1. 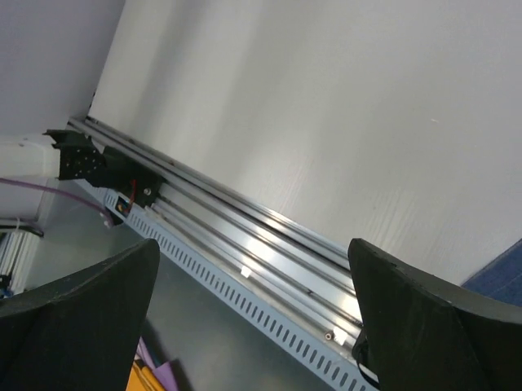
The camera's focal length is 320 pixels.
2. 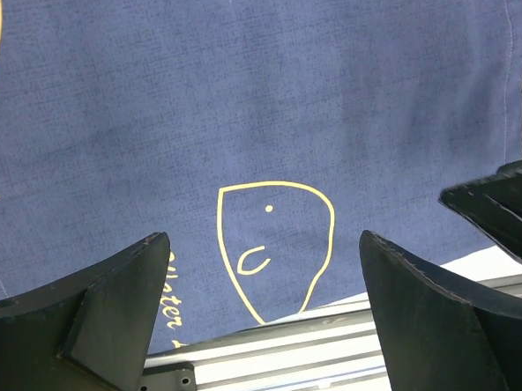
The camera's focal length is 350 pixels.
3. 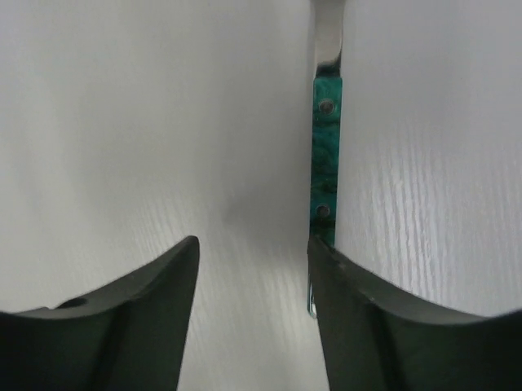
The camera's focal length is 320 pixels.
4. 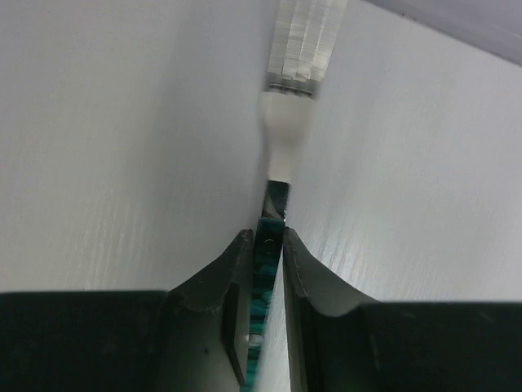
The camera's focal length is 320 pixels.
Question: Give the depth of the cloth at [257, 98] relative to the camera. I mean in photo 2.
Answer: roughly 292 mm

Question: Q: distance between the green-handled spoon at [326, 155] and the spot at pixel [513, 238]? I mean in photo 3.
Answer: roughly 94 mm

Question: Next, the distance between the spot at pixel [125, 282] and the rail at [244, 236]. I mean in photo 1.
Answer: roughly 360 mm

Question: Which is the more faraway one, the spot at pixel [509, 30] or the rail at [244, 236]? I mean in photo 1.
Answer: the rail at [244, 236]

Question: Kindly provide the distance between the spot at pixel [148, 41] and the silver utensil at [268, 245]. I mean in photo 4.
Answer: roughly 99 mm

